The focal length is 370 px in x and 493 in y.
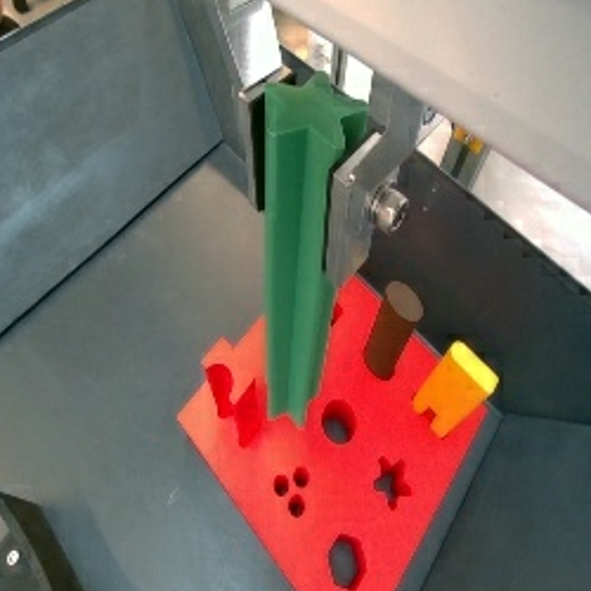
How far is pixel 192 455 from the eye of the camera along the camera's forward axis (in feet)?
1.335

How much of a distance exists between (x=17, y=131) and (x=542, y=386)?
0.650 metres

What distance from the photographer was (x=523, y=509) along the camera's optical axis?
0.356m

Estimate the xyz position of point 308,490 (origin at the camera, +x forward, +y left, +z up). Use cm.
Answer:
(35.1, -1.2, -14.0)

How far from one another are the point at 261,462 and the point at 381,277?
0.244 meters

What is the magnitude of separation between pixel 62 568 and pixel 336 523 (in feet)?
0.858

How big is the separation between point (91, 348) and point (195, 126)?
11.38 inches

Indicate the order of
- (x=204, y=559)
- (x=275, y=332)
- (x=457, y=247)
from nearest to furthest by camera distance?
(x=275, y=332) → (x=204, y=559) → (x=457, y=247)

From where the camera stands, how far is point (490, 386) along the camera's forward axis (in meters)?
0.292

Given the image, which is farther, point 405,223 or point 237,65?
point 405,223

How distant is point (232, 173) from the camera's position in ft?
1.866

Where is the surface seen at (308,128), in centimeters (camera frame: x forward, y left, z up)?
(12.4, -0.4, 4.2)

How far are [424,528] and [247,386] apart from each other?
0.659ft

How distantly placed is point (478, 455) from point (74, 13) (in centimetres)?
64.7

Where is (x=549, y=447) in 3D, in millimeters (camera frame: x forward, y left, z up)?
(379, -260, -117)

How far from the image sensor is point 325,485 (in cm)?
35.3

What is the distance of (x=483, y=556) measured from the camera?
1.148ft

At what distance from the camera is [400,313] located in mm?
314

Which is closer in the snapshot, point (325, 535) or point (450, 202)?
point (325, 535)

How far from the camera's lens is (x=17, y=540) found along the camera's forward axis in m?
0.317

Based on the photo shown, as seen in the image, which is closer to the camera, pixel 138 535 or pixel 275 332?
pixel 275 332

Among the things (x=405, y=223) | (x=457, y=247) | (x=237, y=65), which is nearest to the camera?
(x=237, y=65)

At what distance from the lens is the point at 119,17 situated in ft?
1.650
